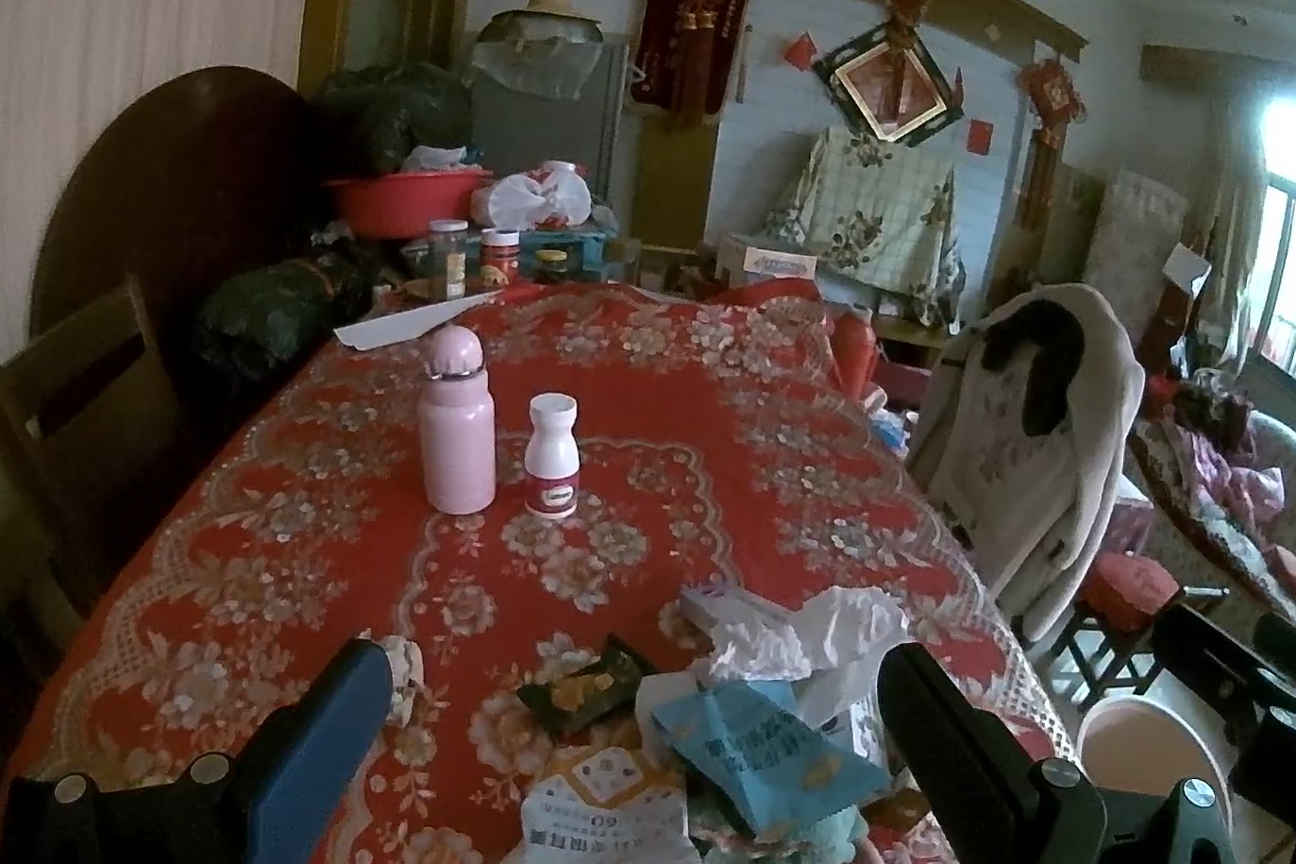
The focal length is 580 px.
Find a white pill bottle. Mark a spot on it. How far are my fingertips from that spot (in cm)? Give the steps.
Where the fingertips would meet: at (634, 641), depth ≈ 13.1 cm
White pill bottle: at (554, 456), depth ≈ 50.1 cm
Ahead = object depth - fingertip depth = 50.1 - 13.1 = 37.0 cm
Right of the fingertips ≈ -6.9 cm
Down from the fingertips ≈ -6.4 cm
Distance = √(ahead² + right² + down²) = √(37.0² + (-6.9)² + (-6.4)²) = 38.2 cm
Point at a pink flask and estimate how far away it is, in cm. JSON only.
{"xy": [455, 431], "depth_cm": 47.4}
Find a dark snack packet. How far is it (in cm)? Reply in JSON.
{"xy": [582, 692], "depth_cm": 35.0}
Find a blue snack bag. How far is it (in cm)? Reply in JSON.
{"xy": [762, 752], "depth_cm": 28.1}
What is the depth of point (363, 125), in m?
1.06
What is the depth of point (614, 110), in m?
1.74
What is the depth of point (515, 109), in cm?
167.1
